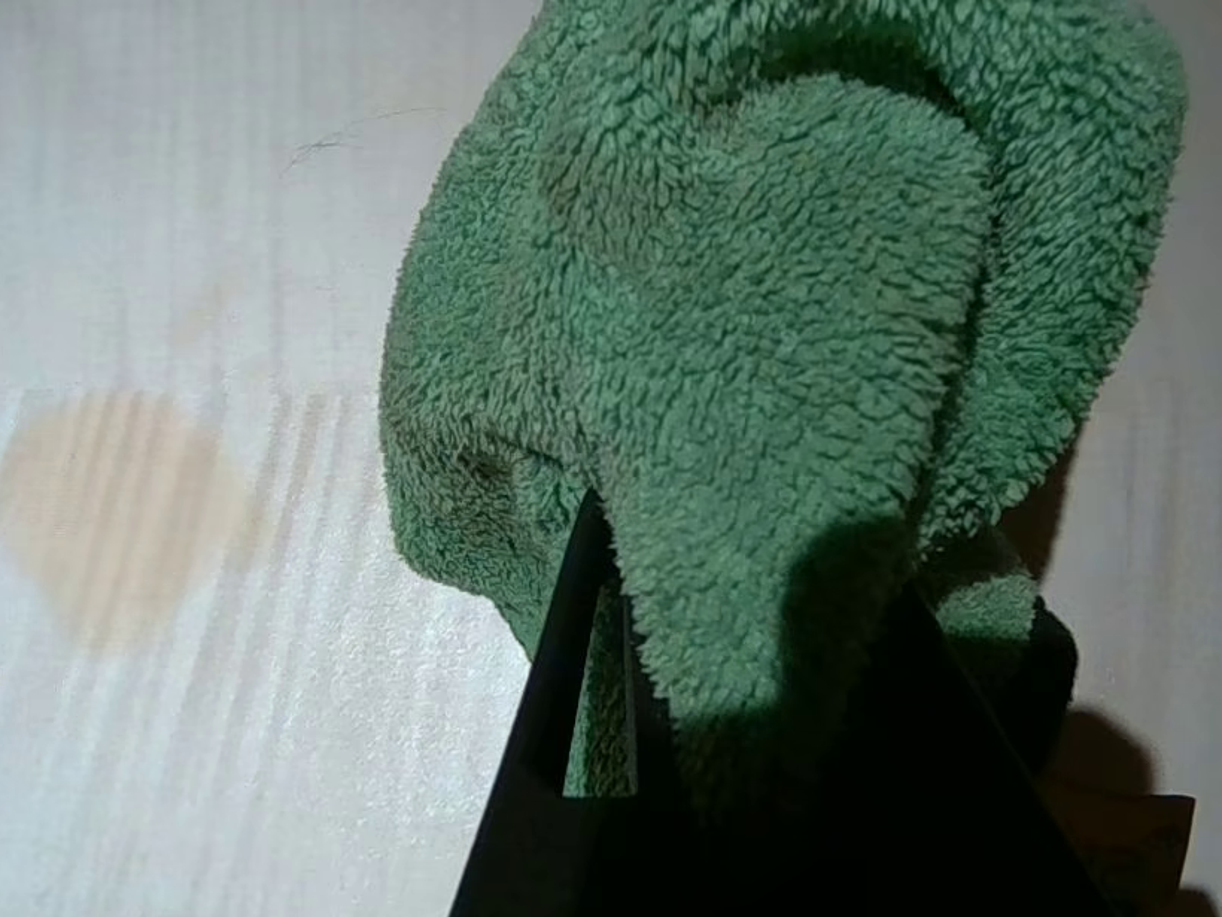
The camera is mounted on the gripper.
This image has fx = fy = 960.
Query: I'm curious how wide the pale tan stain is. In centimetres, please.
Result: Approximately 6.0 cm.
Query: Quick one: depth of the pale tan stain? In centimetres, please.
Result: Approximately 24.6 cm.
